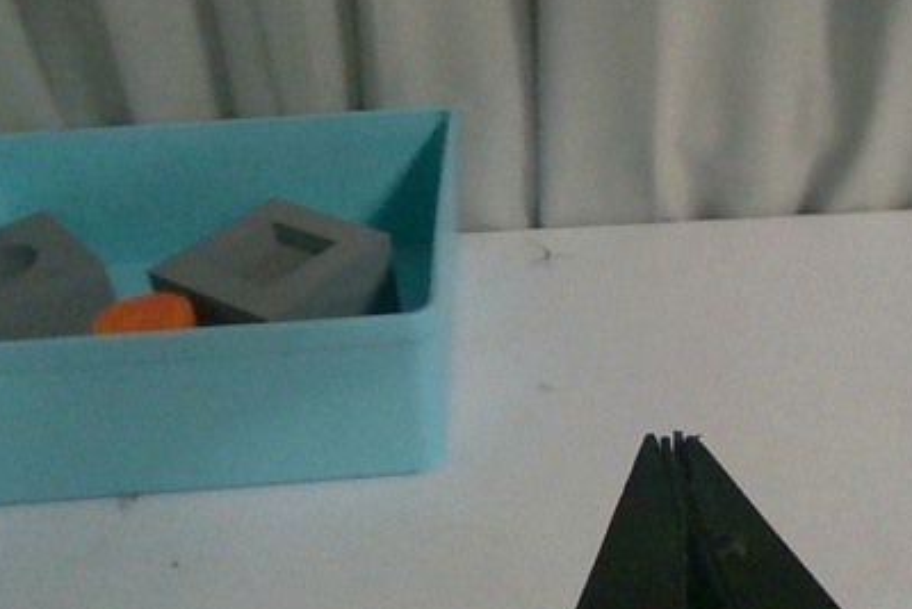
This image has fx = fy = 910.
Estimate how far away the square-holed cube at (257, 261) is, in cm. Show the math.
Actual size: about 11.9 cm
Opposite edges: (155, 266), (390, 255)
Size in pixels = sqrt((390 - 155)^2 + (266 - 255)^2) = 235 px
Distance from the camera = focal length * actual size / size in pixels = 910 * 11.9 / 235 = 46.1 cm
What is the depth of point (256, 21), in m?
0.551
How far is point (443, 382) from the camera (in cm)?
43.1
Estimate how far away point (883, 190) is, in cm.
65.2
